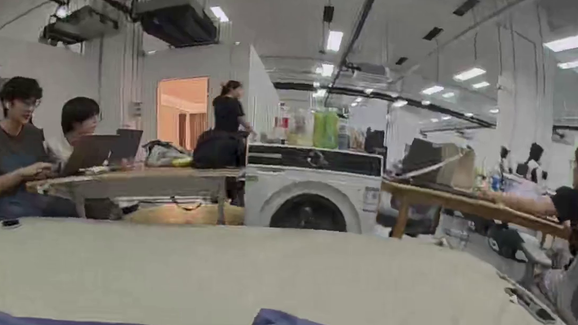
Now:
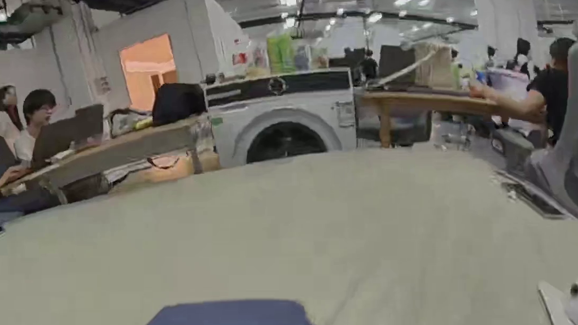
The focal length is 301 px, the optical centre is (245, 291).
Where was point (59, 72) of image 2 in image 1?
[98, 85]
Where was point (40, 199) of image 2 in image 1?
[59, 205]
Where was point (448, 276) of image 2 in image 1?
out of view
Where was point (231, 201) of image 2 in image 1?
[270, 261]
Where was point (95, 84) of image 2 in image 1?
[128, 107]
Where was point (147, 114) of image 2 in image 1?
[186, 153]
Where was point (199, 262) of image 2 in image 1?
[249, 314]
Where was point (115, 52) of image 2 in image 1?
[155, 81]
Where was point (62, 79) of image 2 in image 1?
[99, 92]
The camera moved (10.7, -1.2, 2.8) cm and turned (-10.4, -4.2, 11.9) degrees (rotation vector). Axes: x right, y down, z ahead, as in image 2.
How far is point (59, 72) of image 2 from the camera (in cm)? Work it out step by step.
Same point in image 1: (98, 85)
Lens distortion: too large to triangulate
Depth by eye ~ 408.1 cm
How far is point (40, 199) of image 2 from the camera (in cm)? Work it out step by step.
Same point in image 1: (59, 205)
Lens distortion: too large to triangulate
Depth by eye ~ 133.1 cm
